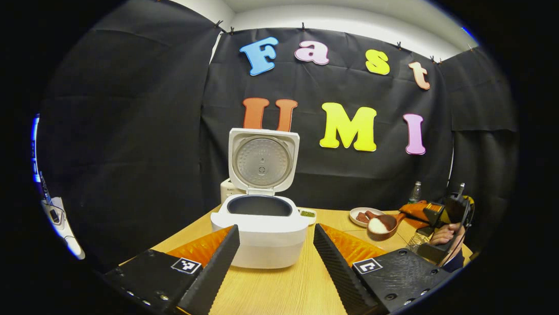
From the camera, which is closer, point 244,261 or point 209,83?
point 244,261

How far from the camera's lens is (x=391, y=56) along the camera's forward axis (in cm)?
80.2

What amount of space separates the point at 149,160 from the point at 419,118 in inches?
66.56

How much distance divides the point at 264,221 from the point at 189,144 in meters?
0.773

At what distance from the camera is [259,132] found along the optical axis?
0.515 m

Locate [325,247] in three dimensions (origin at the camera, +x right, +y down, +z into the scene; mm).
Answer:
(37, 83, 109)

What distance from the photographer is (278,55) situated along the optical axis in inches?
35.93

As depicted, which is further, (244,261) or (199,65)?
(199,65)

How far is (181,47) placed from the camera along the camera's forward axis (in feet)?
2.033

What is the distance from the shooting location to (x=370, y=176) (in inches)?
35.19

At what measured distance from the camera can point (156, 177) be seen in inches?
26.24

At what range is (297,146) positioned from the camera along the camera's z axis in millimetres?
540

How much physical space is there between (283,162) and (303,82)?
2.228 ft

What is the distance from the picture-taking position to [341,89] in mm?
902

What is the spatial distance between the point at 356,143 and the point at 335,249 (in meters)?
0.939

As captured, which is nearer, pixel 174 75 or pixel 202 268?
pixel 202 268

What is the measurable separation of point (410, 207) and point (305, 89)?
91.1 cm

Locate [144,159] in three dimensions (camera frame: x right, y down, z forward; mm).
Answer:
(-663, 15, 597)

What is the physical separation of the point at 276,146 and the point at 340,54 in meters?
0.947

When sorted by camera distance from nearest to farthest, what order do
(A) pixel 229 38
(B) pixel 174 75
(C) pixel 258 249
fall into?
(C) pixel 258 249 → (B) pixel 174 75 → (A) pixel 229 38

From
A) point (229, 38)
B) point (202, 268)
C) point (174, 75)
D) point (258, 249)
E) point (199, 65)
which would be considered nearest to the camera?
point (202, 268)

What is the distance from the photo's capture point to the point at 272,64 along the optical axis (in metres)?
0.927

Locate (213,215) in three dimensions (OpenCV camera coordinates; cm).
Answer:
(-14.8, 14.8, 32.5)
